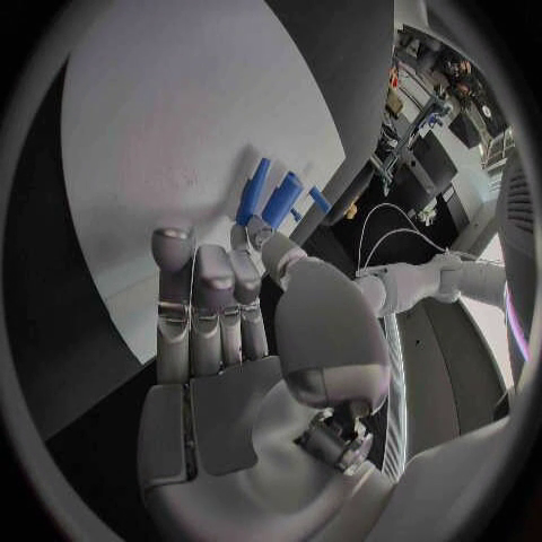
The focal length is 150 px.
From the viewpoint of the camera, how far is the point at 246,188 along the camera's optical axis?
121 mm

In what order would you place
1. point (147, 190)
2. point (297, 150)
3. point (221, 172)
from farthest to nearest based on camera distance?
1. point (297, 150)
2. point (221, 172)
3. point (147, 190)

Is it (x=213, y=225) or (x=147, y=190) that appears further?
(x=213, y=225)

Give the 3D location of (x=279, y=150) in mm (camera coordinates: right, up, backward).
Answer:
(12, 92, -128)

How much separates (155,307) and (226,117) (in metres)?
0.174

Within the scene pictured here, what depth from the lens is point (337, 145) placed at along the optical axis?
199mm

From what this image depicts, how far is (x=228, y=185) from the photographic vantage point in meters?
0.119

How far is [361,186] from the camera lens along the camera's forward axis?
118.6 cm

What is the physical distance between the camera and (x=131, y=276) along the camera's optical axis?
0.098 metres

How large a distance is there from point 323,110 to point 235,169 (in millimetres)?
108

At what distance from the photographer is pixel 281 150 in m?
0.131

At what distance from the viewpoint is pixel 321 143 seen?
0.546 feet

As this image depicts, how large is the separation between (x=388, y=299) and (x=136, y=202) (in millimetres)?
492

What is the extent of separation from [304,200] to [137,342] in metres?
0.331

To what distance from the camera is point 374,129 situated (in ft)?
0.890

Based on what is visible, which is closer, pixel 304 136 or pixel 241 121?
pixel 241 121

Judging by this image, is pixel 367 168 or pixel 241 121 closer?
pixel 241 121

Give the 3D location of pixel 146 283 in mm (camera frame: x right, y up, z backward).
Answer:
(-114, -10, -119)

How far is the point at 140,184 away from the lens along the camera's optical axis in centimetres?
6.3

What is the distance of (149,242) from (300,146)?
0.166m

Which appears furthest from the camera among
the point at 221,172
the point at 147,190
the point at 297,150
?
the point at 297,150

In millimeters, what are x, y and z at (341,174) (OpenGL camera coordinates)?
(206, 212, -358)

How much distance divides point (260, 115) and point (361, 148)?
0.398 meters
